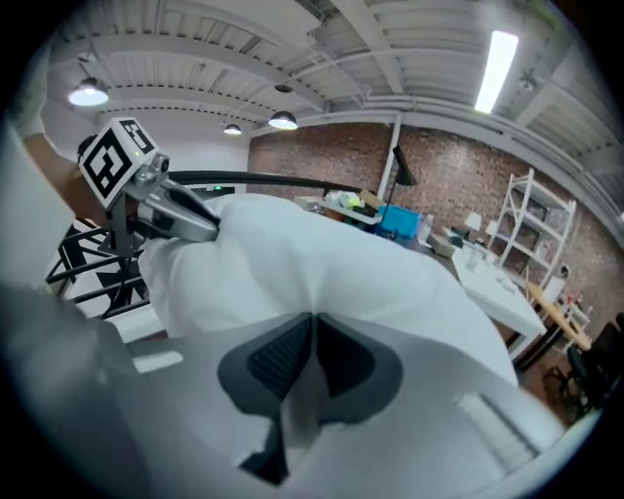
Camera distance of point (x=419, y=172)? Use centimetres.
209.6 cm
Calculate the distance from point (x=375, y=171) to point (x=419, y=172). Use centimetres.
83.6 cm
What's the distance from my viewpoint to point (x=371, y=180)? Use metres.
2.726 m
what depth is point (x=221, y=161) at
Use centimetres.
479.5 cm
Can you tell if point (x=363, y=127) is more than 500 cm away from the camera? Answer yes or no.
no
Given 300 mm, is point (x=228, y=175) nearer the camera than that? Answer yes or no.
no
